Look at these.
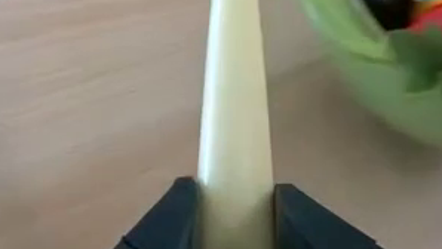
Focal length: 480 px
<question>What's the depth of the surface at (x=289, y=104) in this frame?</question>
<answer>The camera sees the surface at (x=289, y=104) at a depth of 23.4 cm.</answer>
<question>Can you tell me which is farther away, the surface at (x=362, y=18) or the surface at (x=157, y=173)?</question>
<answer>Comparing how far the surface at (x=362, y=18) and the surface at (x=157, y=173) are from the camera, the farther is the surface at (x=157, y=173).</answer>
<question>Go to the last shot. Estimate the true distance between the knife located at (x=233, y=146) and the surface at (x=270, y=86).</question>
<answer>Straight-line distance, the knife located at (x=233, y=146) to the surface at (x=270, y=86): 13.4 cm.</answer>
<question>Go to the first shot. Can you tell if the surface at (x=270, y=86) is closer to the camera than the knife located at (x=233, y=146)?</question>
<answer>no</answer>
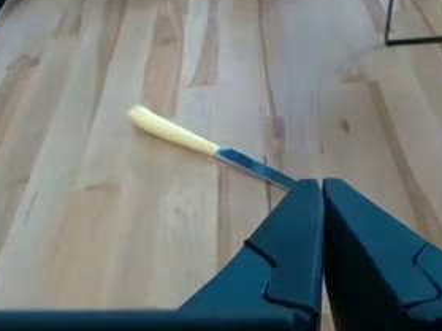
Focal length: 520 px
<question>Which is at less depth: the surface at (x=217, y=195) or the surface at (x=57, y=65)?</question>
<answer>Weighing the surface at (x=217, y=195) against the surface at (x=57, y=65) for camera distance, the nearer is the surface at (x=217, y=195).</answer>
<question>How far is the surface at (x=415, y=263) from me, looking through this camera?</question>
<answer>The surface at (x=415, y=263) is at a depth of 6.8 cm.</answer>
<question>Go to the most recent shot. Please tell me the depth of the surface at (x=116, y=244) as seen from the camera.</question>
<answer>Judging by eye, the surface at (x=116, y=244) is 43.7 cm from the camera.</answer>
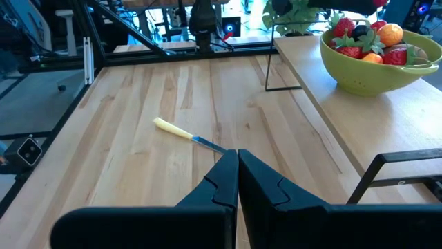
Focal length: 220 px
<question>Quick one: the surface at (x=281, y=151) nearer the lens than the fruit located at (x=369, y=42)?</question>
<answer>no</answer>
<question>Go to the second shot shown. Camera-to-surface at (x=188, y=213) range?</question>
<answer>Relative to the camera, the surface at (x=188, y=213) sits at a depth of 45.2 cm.</answer>
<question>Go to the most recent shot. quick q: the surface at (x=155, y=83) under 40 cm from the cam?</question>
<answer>no</answer>
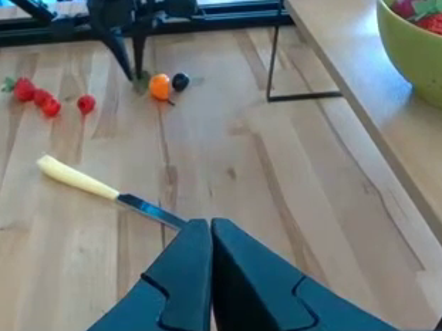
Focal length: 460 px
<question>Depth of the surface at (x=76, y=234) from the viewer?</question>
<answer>The surface at (x=76, y=234) lies at roughly 44.5 cm from the camera.</answer>
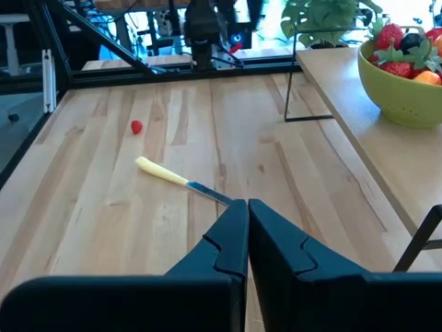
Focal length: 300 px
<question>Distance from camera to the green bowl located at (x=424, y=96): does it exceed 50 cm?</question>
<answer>no</answer>
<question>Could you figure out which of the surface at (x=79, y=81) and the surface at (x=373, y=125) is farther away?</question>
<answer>When the surface at (x=79, y=81) and the surface at (x=373, y=125) are compared by camera distance, the farther is the surface at (x=79, y=81).</answer>
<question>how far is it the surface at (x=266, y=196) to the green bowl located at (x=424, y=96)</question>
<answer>The distance separating the surface at (x=266, y=196) and the green bowl located at (x=424, y=96) is roughly 25.2 cm.</answer>
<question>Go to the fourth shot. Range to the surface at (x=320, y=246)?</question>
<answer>The picture puts the surface at (x=320, y=246) at a depth of 44.8 cm.</answer>
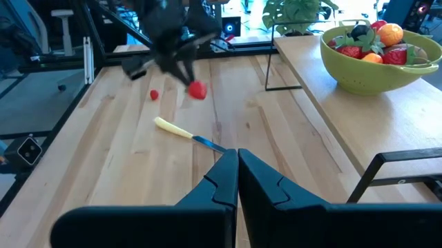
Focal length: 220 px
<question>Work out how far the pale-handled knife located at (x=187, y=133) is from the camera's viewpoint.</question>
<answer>The pale-handled knife located at (x=187, y=133) lies at roughly 49.3 cm from the camera.</answer>
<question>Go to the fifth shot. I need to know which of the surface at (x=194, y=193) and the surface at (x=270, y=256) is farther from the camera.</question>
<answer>Measured from the camera, the farther of the surface at (x=194, y=193) and the surface at (x=270, y=256) is the surface at (x=194, y=193).</answer>
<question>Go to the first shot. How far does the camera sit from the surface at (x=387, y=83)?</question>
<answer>The distance from the camera to the surface at (x=387, y=83) is 17.0 cm.</answer>
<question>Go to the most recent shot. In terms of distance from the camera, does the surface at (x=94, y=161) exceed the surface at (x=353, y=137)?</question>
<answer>yes</answer>
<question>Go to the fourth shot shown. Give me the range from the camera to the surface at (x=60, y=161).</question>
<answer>The camera's distance to the surface at (x=60, y=161) comes out to 52.8 cm.</answer>
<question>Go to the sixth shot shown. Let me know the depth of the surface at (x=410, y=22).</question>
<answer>Relative to the camera, the surface at (x=410, y=22) sits at a depth of 221.9 cm.</answer>
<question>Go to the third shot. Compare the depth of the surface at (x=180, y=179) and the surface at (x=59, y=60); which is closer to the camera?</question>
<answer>Of the surface at (x=180, y=179) and the surface at (x=59, y=60), nearest the camera position is the surface at (x=180, y=179).</answer>
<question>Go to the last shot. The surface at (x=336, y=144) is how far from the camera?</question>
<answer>Relative to the camera, the surface at (x=336, y=144) sits at a depth of 46.3 cm.</answer>
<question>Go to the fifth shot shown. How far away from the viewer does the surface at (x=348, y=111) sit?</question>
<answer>The range from the camera to the surface at (x=348, y=111) is 37.3 cm.</answer>
